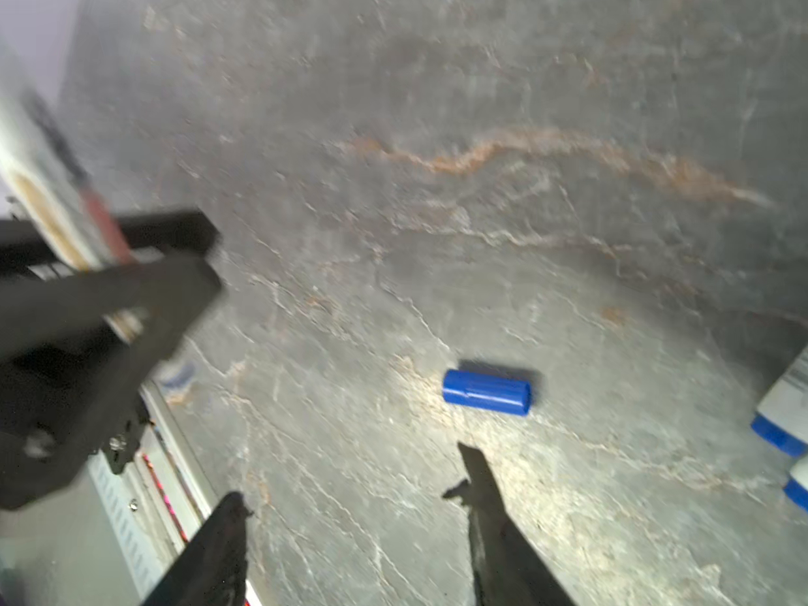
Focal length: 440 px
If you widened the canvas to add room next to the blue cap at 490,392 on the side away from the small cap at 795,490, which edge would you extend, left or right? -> Left
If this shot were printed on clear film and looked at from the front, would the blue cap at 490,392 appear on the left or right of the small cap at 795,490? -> Left
